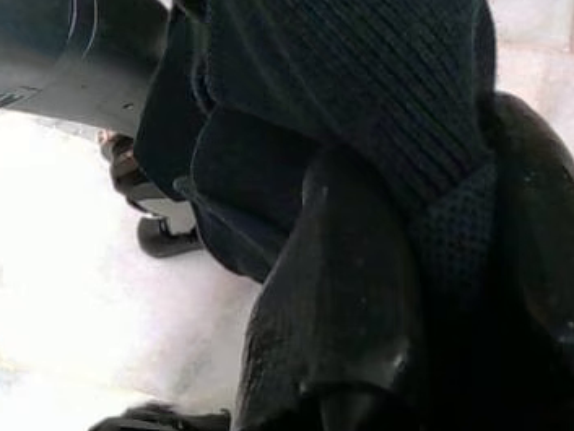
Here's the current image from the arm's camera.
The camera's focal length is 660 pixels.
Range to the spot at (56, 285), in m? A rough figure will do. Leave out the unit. 0.86
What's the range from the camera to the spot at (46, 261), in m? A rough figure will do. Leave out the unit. 0.87
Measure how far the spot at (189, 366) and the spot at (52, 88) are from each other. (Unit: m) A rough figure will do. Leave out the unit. 0.56
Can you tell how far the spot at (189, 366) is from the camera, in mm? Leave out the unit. 813
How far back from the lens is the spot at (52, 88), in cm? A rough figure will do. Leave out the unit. 30
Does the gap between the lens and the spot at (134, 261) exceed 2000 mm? nope
